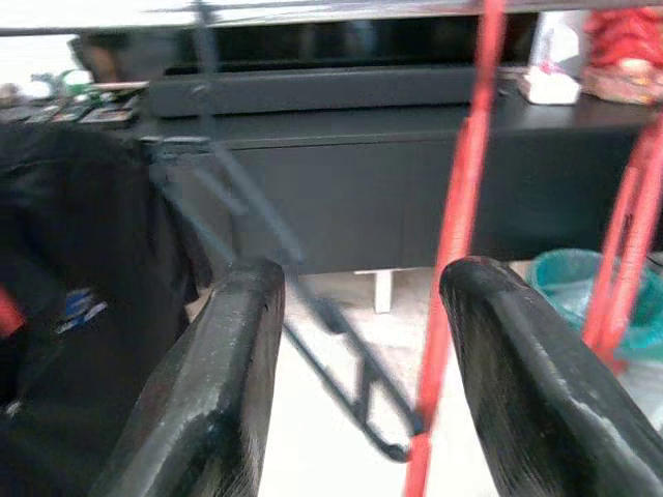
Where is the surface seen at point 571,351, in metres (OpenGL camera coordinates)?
(0.035, -0.015, -0.062)

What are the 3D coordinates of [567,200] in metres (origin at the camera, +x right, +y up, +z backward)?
(0.517, 0.106, -0.938)

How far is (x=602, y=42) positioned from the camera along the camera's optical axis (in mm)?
983

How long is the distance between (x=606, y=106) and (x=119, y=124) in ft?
3.516

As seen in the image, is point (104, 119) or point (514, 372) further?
point (104, 119)

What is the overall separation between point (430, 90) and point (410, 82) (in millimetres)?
50

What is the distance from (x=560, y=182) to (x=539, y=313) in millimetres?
969

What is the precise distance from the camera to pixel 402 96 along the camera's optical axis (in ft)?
3.065

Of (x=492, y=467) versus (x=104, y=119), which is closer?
(x=492, y=467)

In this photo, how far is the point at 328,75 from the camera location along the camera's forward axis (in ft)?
2.939

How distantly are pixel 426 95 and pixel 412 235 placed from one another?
0.314 m

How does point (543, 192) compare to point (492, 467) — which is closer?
point (492, 467)

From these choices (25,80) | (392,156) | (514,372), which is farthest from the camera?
(25,80)

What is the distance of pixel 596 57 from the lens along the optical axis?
3.312 ft

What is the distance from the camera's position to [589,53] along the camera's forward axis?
3.427 ft

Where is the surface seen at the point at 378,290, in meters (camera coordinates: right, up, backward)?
(0.115, -0.115, -1.138)

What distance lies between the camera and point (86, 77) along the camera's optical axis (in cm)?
97.5

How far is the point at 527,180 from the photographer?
0.903 metres

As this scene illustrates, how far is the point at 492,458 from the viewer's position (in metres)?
0.072

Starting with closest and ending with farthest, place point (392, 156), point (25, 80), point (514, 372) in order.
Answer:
1. point (514, 372)
2. point (392, 156)
3. point (25, 80)

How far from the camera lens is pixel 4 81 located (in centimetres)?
107.6

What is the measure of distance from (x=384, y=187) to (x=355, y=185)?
63 mm

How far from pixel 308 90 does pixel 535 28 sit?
56.2cm
